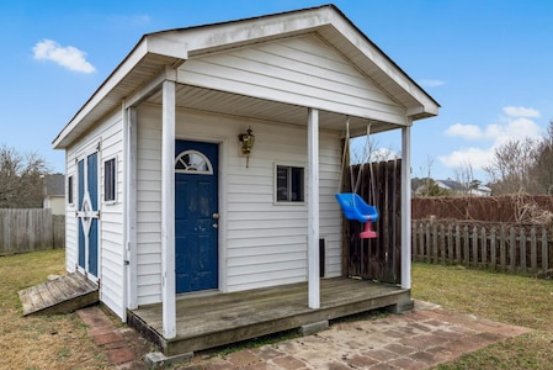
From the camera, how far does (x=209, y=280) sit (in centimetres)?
484

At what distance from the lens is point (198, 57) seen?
11.1ft

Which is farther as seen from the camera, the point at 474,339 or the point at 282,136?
the point at 282,136

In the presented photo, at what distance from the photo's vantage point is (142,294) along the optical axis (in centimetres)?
413

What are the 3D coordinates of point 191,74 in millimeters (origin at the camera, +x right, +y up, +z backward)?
(-786, 1004, -3324)

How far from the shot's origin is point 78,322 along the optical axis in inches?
163

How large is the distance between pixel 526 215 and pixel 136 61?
992 cm

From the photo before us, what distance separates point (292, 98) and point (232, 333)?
2.54m

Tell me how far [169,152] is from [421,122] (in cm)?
407

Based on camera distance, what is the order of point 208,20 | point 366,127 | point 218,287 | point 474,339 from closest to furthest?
point 208,20
point 474,339
point 218,287
point 366,127

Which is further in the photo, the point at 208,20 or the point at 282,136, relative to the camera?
the point at 282,136

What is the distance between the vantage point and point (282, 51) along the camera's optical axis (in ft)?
13.2

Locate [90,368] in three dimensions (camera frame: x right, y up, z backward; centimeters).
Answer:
(-160, -157, -293)

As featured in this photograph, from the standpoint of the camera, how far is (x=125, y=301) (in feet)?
13.2

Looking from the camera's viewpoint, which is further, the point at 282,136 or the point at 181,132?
the point at 282,136

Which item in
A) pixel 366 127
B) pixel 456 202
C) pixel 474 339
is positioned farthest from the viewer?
pixel 456 202

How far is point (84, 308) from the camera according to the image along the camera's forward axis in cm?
468

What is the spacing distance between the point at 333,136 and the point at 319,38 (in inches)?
80.3

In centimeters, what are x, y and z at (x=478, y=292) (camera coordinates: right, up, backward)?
(321, -175, -631)

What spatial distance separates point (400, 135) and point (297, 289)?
8.58 ft

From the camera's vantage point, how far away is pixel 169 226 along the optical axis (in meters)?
3.15

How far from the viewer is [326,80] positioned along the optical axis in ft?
14.7

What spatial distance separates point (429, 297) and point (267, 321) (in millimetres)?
3275
